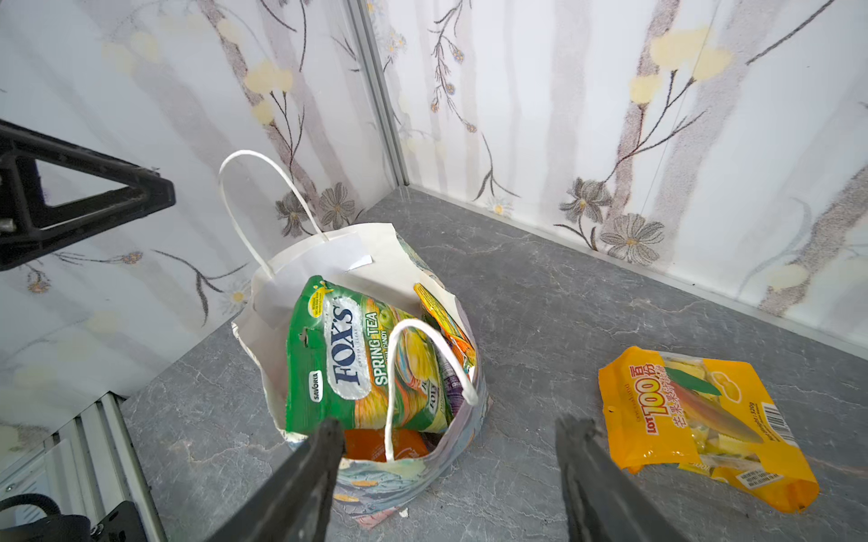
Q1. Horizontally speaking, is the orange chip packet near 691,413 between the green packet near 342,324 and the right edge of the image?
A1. Yes.

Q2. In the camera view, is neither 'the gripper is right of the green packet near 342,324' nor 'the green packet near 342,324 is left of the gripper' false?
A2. Yes.

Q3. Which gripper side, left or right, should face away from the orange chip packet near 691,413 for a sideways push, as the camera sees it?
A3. Left.

